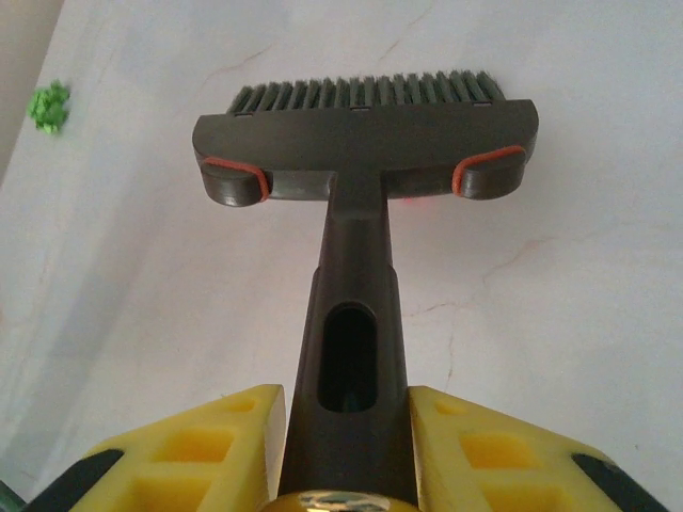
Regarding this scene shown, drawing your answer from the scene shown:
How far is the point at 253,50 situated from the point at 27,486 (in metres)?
0.441

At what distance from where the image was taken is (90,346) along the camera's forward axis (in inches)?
14.98

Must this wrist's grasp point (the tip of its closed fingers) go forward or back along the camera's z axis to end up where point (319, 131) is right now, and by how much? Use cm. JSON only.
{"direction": "forward", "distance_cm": 8.0}

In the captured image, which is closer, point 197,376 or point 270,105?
point 270,105

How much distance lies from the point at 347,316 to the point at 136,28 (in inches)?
21.16

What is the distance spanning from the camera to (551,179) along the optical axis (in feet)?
0.682

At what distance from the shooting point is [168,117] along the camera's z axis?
404 millimetres

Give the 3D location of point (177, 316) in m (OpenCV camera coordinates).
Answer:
(-0.127, 0.047, 0.328)

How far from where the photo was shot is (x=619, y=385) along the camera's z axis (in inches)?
6.85

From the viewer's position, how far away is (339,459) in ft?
0.239

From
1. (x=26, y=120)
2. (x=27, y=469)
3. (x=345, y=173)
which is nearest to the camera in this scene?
(x=345, y=173)

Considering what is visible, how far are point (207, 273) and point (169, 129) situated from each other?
0.166 m

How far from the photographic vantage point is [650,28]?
0.659 ft

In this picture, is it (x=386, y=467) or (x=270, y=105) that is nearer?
(x=386, y=467)

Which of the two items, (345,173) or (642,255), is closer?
(345,173)

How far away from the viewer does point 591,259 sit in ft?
0.625

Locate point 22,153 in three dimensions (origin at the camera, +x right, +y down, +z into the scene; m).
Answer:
(-0.439, -0.143, 0.575)

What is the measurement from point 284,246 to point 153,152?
206 millimetres

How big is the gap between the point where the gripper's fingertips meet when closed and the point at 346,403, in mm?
7

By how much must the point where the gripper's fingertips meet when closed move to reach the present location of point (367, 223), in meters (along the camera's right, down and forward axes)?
(0.007, -0.044, 0.035)

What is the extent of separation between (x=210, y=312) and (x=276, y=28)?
0.240m

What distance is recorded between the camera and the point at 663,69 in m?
0.194

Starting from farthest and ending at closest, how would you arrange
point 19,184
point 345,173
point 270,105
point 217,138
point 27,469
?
point 19,184 → point 27,469 → point 270,105 → point 217,138 → point 345,173

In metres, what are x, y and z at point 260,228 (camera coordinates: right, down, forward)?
(-0.057, -0.020, 0.303)

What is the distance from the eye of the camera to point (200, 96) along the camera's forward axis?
385mm

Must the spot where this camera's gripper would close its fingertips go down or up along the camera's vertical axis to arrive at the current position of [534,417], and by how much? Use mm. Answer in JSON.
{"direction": "down", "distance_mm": 39}

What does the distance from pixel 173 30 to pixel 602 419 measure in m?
0.499
